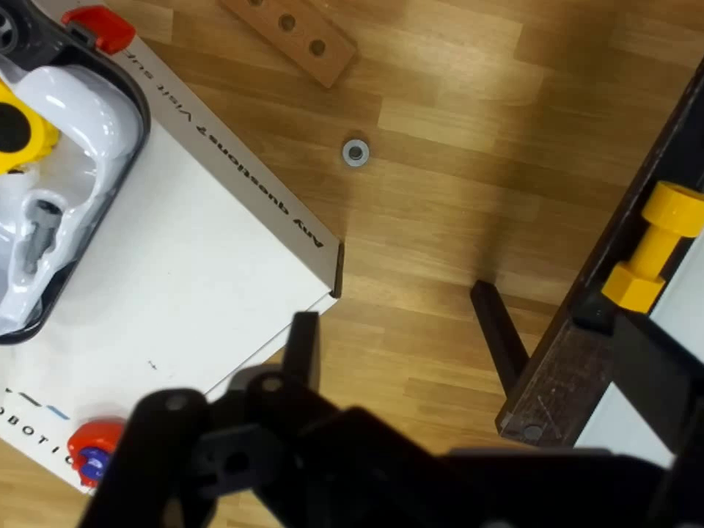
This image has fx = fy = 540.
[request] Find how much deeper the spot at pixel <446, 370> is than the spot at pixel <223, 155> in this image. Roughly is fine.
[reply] Close to 163 mm.
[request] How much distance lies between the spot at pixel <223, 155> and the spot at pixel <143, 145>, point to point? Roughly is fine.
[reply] Estimated: 92 mm.
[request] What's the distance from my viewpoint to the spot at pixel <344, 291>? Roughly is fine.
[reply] Around 567 mm.
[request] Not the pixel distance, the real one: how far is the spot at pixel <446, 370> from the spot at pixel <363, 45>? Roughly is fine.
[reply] Approximately 353 mm.
